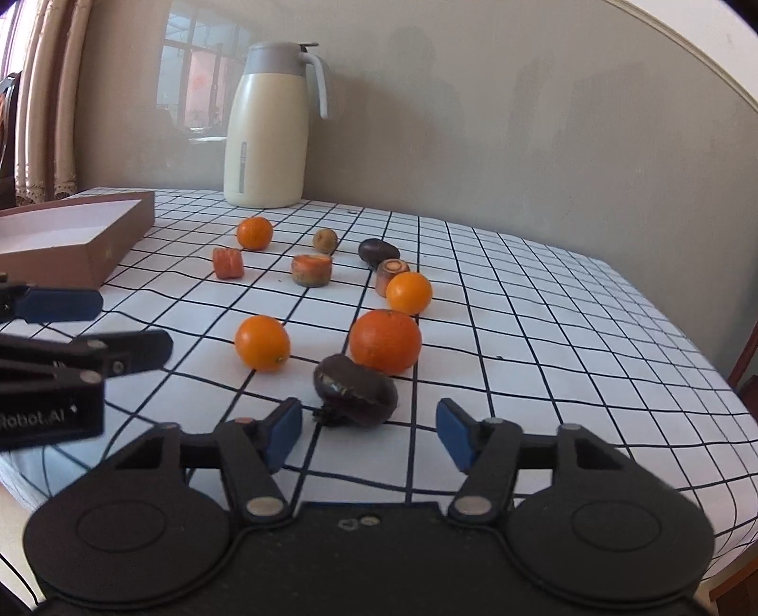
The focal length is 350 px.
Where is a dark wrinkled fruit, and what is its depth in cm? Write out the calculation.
Location: (356, 394)
Edge pixels: (315, 389), (397, 392)
Size in pixels = √((397 − 315)² + (392 − 389)²) = 82 px
Real size ≈ 3.9 cm
Distance from the camera = focal length × real size / size in pixels = 350 × 3.9 / 82 = 16.6 cm
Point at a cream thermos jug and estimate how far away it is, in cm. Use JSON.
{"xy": [266, 135], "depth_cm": 45.9}
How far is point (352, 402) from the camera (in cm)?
15.8
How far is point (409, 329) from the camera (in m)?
0.208
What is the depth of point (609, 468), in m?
0.068
